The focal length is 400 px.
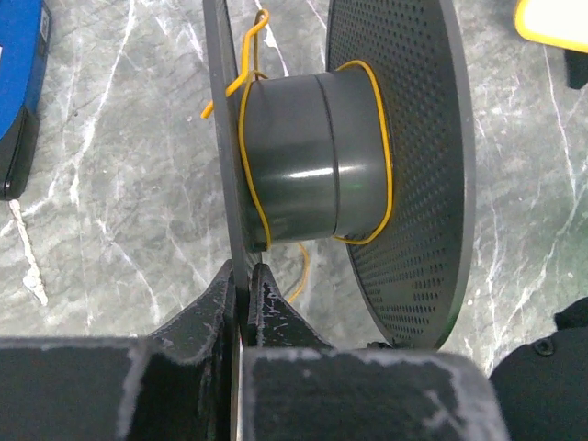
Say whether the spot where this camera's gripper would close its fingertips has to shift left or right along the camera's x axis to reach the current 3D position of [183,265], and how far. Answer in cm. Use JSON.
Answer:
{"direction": "left", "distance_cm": 6.4}

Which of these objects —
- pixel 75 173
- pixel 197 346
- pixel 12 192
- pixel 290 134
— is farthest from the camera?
pixel 75 173

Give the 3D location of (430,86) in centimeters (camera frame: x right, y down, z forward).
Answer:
(4.4, -4.3, 13.1)

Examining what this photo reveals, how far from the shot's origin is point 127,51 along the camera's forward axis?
293mm

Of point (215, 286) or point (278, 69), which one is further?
point (278, 69)

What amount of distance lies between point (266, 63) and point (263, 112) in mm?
175

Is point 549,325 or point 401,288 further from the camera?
point 549,325

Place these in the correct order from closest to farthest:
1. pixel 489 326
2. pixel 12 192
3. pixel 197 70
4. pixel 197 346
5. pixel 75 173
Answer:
pixel 197 346
pixel 12 192
pixel 75 173
pixel 197 70
pixel 489 326

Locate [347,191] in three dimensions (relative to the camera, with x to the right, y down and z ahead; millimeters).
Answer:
(22, -12, 164)

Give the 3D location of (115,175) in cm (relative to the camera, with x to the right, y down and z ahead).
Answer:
(-13.1, -3.3, 28.2)

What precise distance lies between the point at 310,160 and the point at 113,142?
19.1 cm

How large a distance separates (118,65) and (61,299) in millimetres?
177

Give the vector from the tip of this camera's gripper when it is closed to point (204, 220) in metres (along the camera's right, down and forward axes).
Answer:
(-0.050, -0.019, 0.142)

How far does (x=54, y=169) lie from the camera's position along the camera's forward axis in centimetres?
27.4

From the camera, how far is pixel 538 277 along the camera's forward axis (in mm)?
337

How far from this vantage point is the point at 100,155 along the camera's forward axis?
0.922 feet

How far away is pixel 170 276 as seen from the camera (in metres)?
0.28

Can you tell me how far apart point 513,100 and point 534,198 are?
86 mm

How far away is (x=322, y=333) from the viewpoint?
0.979ft

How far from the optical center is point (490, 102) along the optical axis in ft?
1.14

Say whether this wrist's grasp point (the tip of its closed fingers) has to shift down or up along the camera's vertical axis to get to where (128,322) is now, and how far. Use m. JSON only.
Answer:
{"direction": "down", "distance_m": 0.054}

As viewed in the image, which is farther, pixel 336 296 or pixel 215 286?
pixel 336 296

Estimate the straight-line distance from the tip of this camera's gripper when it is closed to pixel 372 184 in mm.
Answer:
60

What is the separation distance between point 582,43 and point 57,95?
41.5 centimetres

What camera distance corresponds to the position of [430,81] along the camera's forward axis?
0.428 feet

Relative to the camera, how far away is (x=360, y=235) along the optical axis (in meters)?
0.19

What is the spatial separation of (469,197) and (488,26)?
0.31m
